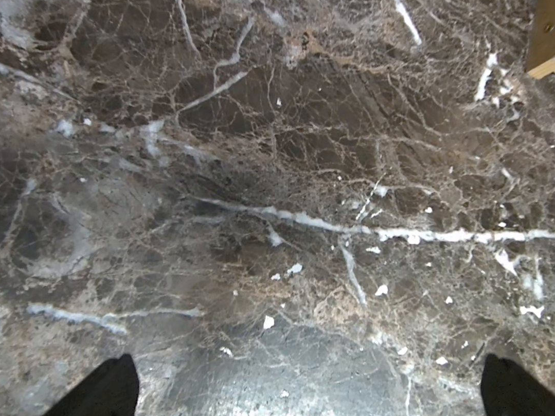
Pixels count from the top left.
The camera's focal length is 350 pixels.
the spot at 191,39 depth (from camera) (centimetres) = 20.5
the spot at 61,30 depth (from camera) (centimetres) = 19.8
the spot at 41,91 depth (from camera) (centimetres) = 19.5
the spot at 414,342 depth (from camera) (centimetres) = 20.4
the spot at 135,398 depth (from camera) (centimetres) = 10.5
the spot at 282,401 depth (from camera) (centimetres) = 19.6
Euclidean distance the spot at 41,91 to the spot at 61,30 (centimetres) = 3.4
